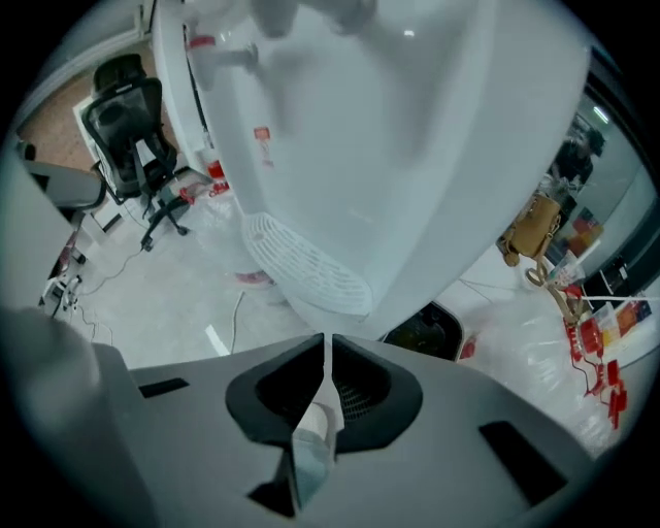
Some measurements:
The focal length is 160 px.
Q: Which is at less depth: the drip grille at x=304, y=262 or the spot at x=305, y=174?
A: the spot at x=305, y=174
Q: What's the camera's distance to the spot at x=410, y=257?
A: 8.6 centimetres
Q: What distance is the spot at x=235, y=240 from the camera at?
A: 32.8 centimetres
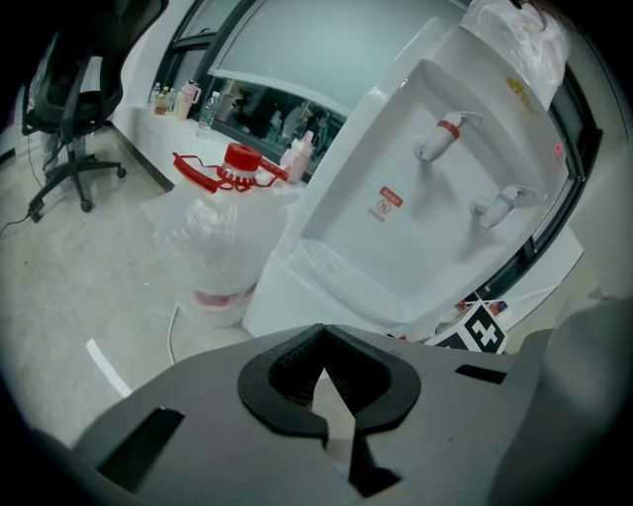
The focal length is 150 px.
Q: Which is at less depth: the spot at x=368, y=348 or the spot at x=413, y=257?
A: the spot at x=368, y=348
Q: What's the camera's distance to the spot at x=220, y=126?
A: 68.6 centimetres
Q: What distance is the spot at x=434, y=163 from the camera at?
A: 14.5 centimetres
